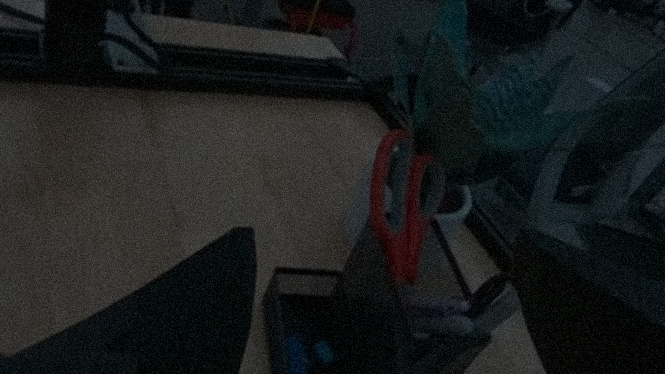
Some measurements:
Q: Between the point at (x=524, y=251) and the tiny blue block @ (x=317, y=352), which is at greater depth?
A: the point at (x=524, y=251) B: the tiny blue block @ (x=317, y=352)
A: B
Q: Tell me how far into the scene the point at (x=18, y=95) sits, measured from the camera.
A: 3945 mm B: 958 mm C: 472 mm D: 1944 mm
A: C
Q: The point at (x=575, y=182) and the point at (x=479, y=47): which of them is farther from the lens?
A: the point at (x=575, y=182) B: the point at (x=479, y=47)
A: B
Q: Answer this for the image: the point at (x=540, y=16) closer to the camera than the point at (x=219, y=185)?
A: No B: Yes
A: A
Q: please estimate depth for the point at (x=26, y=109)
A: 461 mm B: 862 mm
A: A
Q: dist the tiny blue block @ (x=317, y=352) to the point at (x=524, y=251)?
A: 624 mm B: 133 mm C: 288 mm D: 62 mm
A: C
